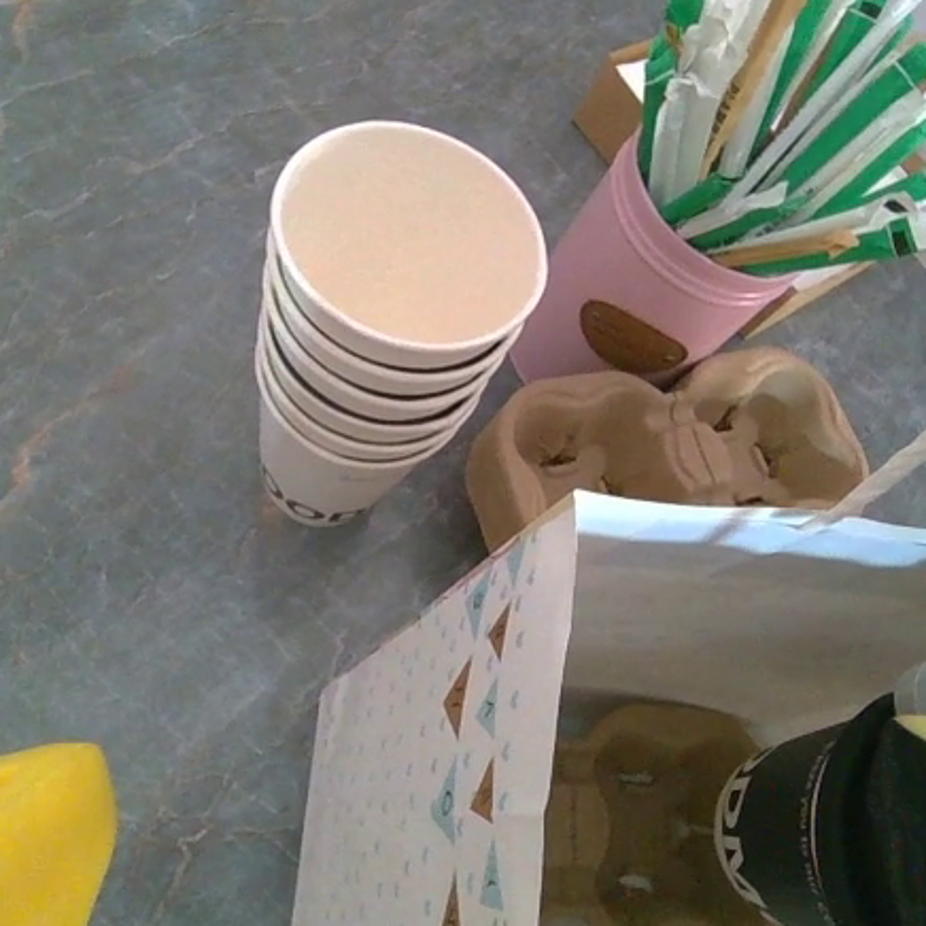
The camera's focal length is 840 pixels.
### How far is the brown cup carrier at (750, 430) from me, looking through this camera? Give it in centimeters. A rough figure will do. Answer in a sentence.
The camera depth at the brown cup carrier at (750, 430) is 49 cm.

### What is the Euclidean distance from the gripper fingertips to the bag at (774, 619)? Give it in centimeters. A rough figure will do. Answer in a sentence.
The gap from the gripper tips to the bag at (774, 619) is around 17 cm.

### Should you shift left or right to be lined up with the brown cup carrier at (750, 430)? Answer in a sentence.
To line up with the brown cup carrier at (750, 430), the gripper must shift right.

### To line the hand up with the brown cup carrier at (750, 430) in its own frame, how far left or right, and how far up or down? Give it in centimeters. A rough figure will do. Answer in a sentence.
The sideways and vertical offset from the gripper's axis to the brown cup carrier at (750, 430) is 15 cm right and 13 cm down.

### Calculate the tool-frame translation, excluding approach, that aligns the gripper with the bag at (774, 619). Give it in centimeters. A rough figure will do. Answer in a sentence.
In the end effector's frame, pointing the fingers straight at the bag at (774, 619) calls for a shift of 8 cm right and 8 cm down.

